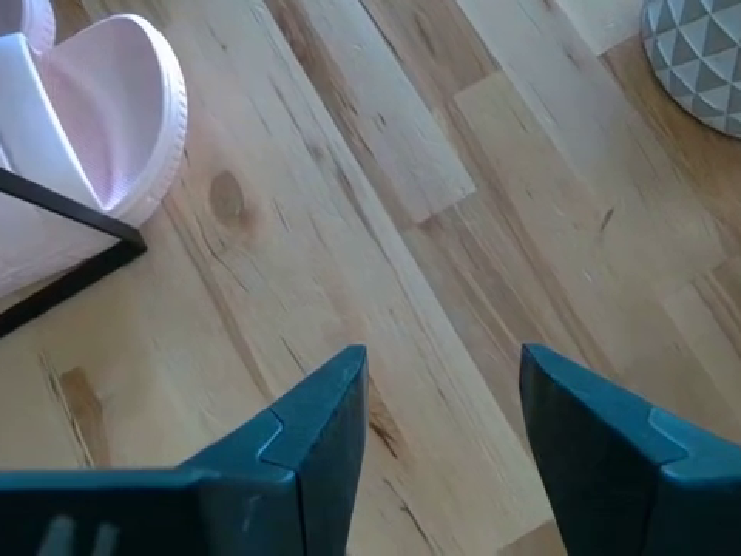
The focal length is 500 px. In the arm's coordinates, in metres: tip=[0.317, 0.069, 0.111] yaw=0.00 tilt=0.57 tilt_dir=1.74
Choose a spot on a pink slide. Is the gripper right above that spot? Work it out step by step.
Pink slide: pixel (113, 125)
Spot straight below the gripper: (454, 372)
Error right in the image ≈ -0.155 m
Error up in the image ≈ 0.110 m
Image right, in the arm's axes = (cos(yaw), sin(yaw)) = (cos(0.00), sin(0.00)) = (1.000, 0.000)
Image up, in the arm's axes = (-sin(yaw), cos(yaw)) = (0.000, 1.000)
Move = error right · image right + error up · image up = -0.155 · (1.000, 0.000) + 0.110 · (0.000, 1.000) = (-0.155, 0.110) m
New position = tip + move = (0.317, 0.069) + (-0.155, 0.110) = (0.162, 0.179) m
Length of the move = √((-0.155)² + 0.110²) = 0.190 m
Lined up (within 0.02 m)? 0.190 ≥ 0.02, so no
